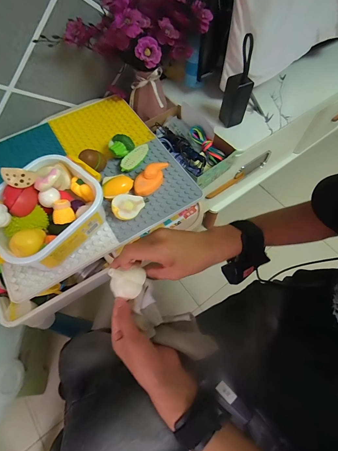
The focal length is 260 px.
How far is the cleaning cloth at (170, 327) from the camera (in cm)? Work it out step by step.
Endpoints: (136, 297), (210, 357)
Actual size ~ 13.1 cm
Size in pixels = sqrt((210 - 136)**2 + (357 - 297)**2) = 95 px
Depth = focal length * actual size / size in pixels = 260 * 13.1 / 95 = 35.9 cm
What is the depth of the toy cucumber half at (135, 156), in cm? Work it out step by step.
Endpoints: (120, 170), (148, 146)
Actual size ~ 8.7 cm
Size in pixels = sqrt((148 - 120)**2 + (170 - 146)**2) = 37 px
Depth = focal length * actual size / size in pixels = 260 * 8.7 / 37 = 61.1 cm
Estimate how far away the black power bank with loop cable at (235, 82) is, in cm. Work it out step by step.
Endpoints: (250, 33), (225, 128)
Actual size ~ 25.9 cm
Size in pixels = sqrt((250 - 225)**2 + (128 - 33)**2) = 98 px
Depth = focal length * actual size / size in pixels = 260 * 25.9 / 98 = 68.7 cm
